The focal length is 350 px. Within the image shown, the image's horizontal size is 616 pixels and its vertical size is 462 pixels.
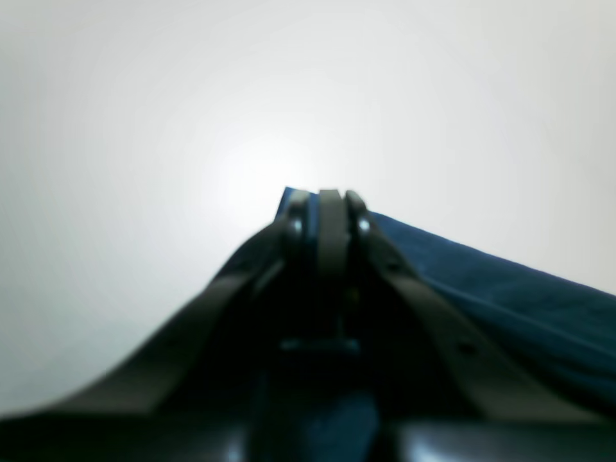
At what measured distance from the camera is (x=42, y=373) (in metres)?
0.15

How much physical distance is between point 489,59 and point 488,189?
130 mm

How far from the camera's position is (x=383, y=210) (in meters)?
0.21

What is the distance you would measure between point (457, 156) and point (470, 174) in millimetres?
16

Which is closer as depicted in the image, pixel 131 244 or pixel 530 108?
pixel 131 244

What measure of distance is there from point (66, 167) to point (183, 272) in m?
0.09

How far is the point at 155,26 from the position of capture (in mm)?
242

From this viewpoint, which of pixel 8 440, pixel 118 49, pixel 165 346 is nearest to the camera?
pixel 8 440

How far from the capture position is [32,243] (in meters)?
0.17

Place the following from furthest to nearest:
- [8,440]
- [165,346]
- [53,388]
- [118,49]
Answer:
1. [118,49]
2. [53,388]
3. [165,346]
4. [8,440]

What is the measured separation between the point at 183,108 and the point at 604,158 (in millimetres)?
317

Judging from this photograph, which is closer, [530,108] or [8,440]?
[8,440]

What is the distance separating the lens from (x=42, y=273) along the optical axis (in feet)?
0.56

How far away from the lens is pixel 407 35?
11.09 inches

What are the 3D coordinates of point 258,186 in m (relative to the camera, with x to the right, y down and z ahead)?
(-0.029, -0.026, 0.207)

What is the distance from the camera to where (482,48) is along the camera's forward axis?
0.29 m

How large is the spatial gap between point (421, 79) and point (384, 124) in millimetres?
58

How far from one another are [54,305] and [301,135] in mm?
162

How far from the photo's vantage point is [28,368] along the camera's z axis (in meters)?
0.15

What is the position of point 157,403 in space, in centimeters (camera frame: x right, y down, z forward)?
(-2.2, 2.5, 5.0)

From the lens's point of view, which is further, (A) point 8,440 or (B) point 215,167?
(B) point 215,167

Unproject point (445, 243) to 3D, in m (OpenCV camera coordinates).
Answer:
(0.085, 0.008, 0.213)

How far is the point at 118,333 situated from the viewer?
165 millimetres
